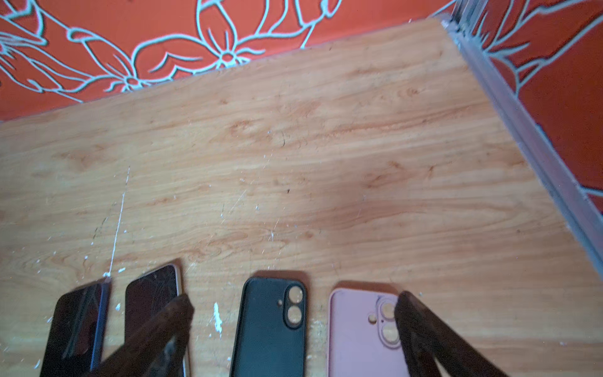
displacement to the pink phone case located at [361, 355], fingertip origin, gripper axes 0.061 metres to the right, then 0.136 metres down, then 0.049 metres forward
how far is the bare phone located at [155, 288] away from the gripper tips ~0.243 metres
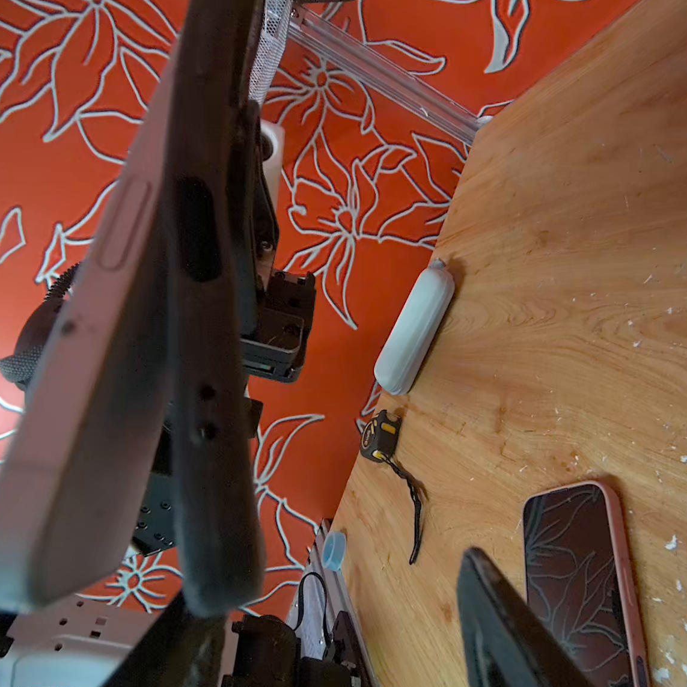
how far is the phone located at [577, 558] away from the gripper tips ~0.229 metres
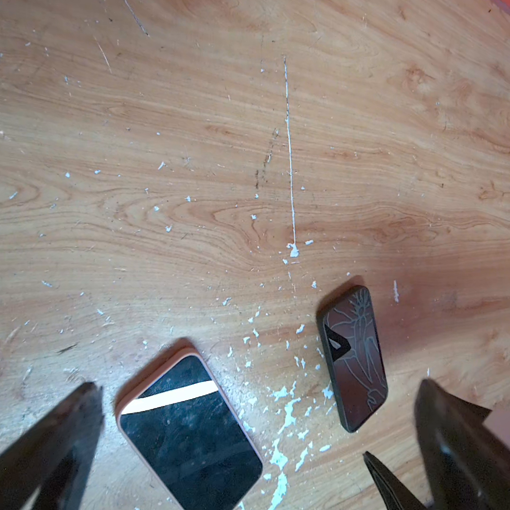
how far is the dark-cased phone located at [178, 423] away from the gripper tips ~0.203 metres
